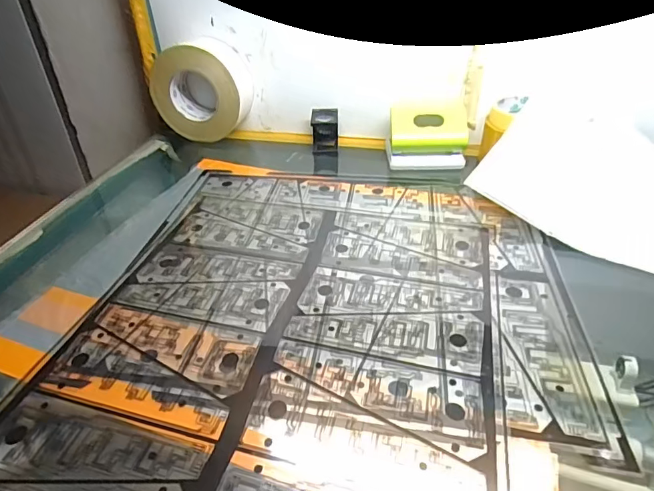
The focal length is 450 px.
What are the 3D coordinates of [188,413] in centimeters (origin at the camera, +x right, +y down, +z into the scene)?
(-9.7, 11.8, 30.9)

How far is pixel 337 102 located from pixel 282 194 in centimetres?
21.3

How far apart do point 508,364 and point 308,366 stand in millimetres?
149

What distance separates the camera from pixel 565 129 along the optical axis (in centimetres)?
54.7

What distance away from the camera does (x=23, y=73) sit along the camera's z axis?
3.148 ft

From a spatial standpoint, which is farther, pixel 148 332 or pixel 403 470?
pixel 148 332

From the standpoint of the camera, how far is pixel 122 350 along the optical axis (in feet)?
1.168

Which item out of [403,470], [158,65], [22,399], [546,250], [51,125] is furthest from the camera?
[51,125]

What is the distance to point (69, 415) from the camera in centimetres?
30.8

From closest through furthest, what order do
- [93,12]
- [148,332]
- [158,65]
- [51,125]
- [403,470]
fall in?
[403,470] → [148,332] → [158,65] → [93,12] → [51,125]

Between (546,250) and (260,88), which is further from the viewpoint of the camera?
(260,88)

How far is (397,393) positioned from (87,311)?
0.923 ft

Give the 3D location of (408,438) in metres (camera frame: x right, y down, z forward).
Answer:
(0.052, 0.125, 0.294)

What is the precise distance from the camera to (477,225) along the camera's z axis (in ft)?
1.619

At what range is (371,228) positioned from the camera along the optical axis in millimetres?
495

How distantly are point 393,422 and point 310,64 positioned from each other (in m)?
0.536

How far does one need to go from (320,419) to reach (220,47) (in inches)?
22.58

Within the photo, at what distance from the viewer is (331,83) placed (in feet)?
2.236

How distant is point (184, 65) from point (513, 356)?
58.3cm

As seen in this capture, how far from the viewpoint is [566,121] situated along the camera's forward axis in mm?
550

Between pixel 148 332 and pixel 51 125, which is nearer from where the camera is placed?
pixel 148 332

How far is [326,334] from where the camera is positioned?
1.211 feet

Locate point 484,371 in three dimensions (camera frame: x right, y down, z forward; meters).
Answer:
(0.116, 0.093, 0.338)
